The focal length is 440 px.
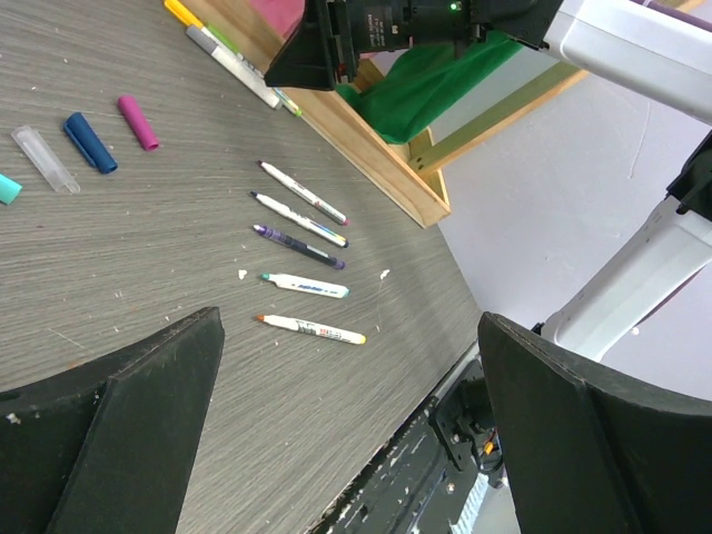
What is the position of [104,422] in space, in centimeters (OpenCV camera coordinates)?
(-4.6, 2.8, 7.8)

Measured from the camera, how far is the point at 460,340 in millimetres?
655

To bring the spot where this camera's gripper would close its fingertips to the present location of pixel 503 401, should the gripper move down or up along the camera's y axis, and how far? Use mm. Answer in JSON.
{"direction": "down", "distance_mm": 21}

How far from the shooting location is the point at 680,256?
395mm

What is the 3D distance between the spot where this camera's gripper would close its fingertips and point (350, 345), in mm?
290

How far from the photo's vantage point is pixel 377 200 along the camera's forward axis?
63.2 cm

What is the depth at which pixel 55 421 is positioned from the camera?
6.6 centimetres

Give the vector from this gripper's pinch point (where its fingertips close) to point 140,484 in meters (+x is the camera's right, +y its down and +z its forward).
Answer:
(-0.044, 0.029, -0.058)

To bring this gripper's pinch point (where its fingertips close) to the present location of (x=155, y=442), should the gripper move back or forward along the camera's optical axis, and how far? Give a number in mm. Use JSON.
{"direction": "back", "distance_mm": 51}

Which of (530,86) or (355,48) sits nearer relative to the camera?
(355,48)

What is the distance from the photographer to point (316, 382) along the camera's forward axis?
37.2 centimetres

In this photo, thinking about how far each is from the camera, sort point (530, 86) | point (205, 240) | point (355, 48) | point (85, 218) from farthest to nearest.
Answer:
point (530, 86) > point (355, 48) > point (205, 240) > point (85, 218)

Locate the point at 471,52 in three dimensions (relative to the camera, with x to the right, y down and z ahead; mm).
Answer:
(138, -259, 518)

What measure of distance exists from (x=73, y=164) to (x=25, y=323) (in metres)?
0.113

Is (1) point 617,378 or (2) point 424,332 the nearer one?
(1) point 617,378

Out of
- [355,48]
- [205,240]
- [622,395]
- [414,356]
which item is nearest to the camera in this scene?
[622,395]

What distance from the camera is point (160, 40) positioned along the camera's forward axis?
0.401 m

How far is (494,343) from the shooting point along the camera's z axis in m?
0.132

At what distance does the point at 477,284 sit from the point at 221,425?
0.664m

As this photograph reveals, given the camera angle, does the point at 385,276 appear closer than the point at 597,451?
No

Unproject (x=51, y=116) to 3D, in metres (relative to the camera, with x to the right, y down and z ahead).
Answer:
(-0.199, -0.100, 0.281)

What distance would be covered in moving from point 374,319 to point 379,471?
16.0cm

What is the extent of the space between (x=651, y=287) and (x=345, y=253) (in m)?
0.310

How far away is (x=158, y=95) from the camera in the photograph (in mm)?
369

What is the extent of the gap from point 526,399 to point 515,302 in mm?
771

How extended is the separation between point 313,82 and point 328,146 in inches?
5.28

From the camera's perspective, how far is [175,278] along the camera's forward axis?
30.4 cm
